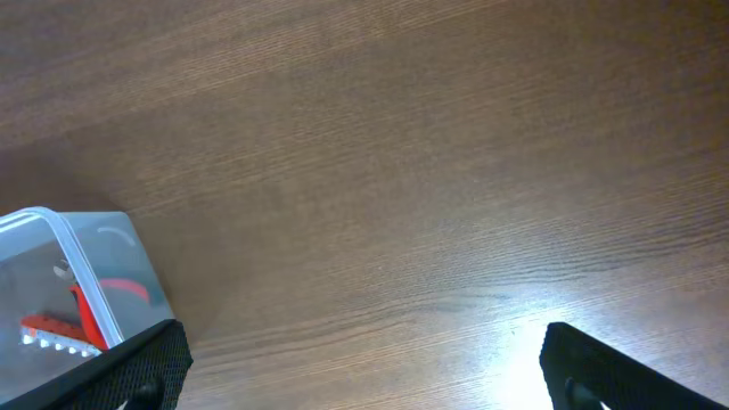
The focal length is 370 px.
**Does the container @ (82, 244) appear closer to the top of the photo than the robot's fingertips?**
Yes.

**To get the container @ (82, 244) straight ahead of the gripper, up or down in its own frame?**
Shift down.

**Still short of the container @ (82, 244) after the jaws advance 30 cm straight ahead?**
No

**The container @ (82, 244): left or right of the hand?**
I'd say left.

